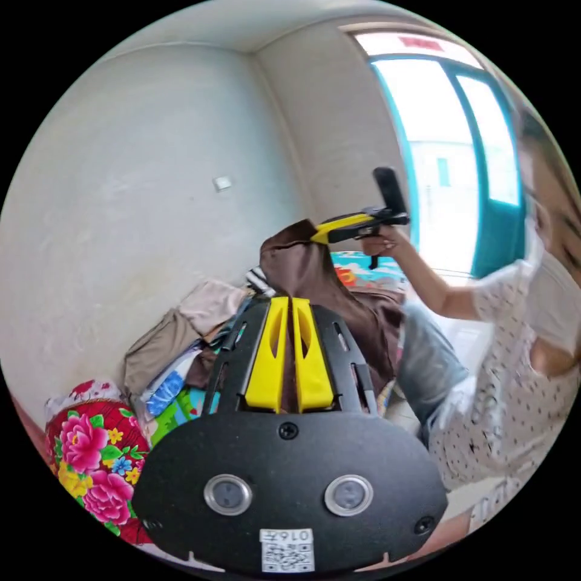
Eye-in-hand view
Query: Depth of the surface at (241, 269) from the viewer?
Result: That's 150cm.
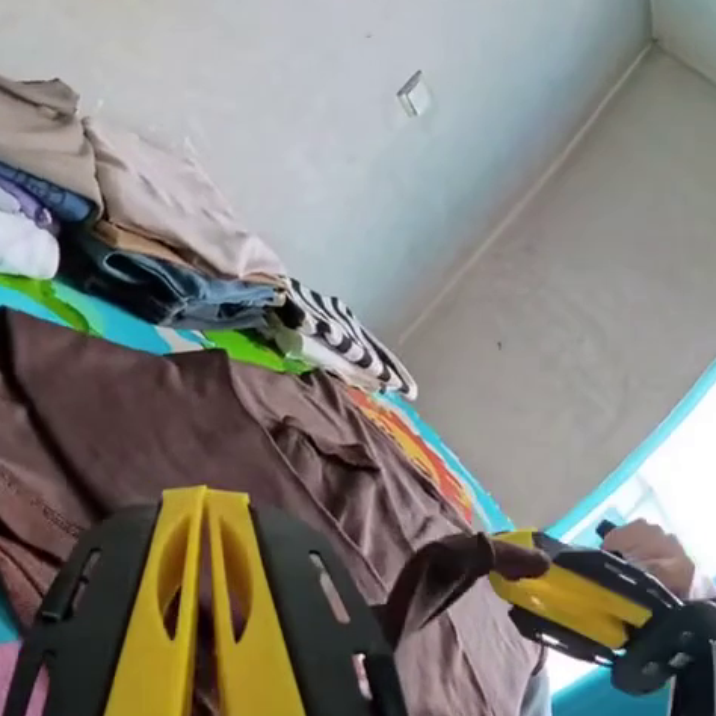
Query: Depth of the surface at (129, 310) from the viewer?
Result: That's 59cm.
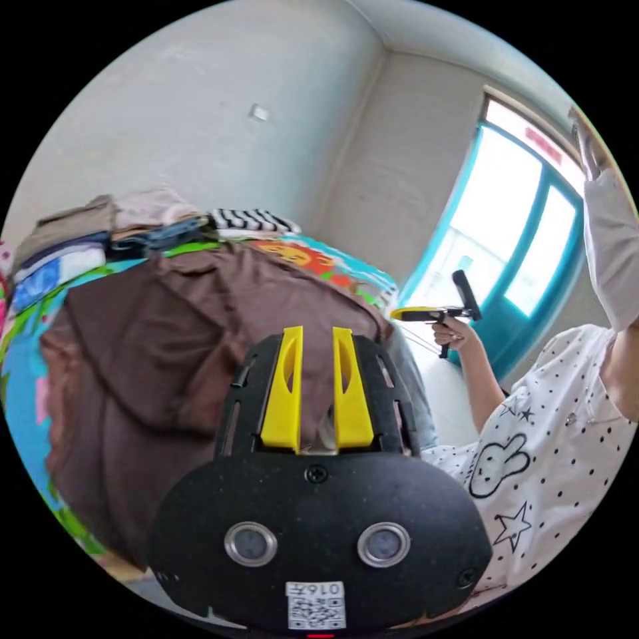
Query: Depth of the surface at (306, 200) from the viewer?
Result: That's 180cm.
